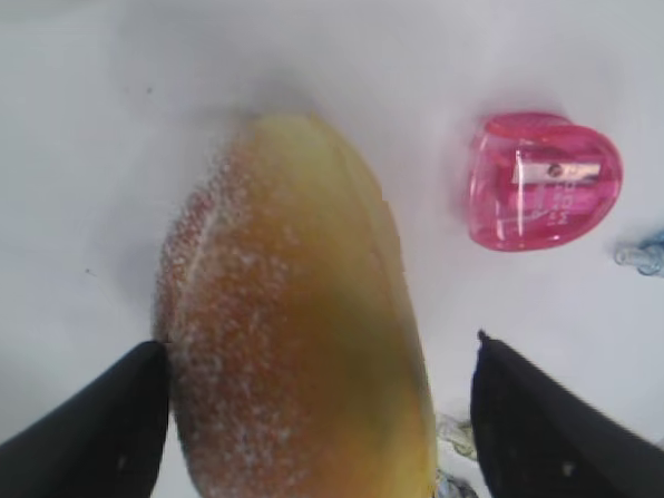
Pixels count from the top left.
how do i move the hand so it points straight at the bread near [294, 333], left/right and up/down
Measure in millimetres. Answer in JSON. Positive means right and down.
Answer: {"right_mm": -5, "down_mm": -21}
distance camera the bread near [294, 333]
Measure in millimetres. Answer in JSON.
Answer: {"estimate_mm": 99}
